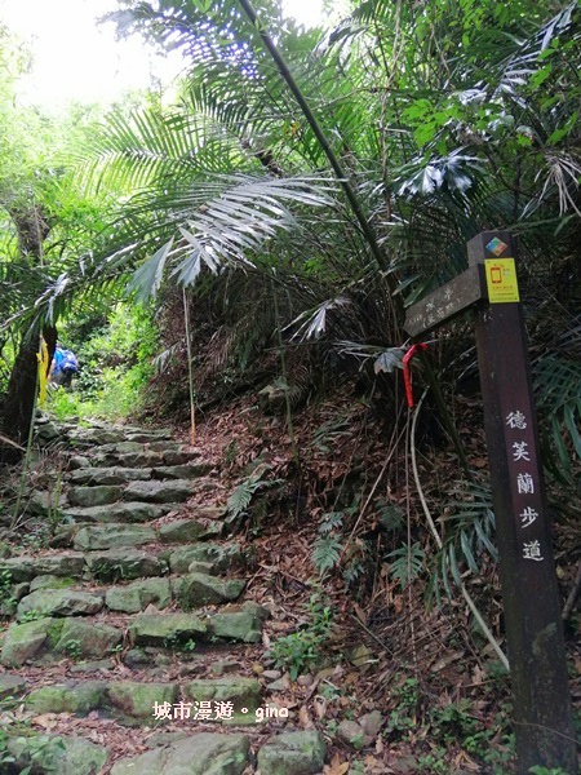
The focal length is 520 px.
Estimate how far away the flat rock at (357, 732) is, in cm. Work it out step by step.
Endpoints: (338, 725), (371, 744)
Physical span ≈ 17.3 cm
Span in pixels = √((371 − 338)² + (744 − 725)²) = 38 px
Depth = focal length × physical span / span in pixels = 520 × 17.3 / 38 = 236.7 cm
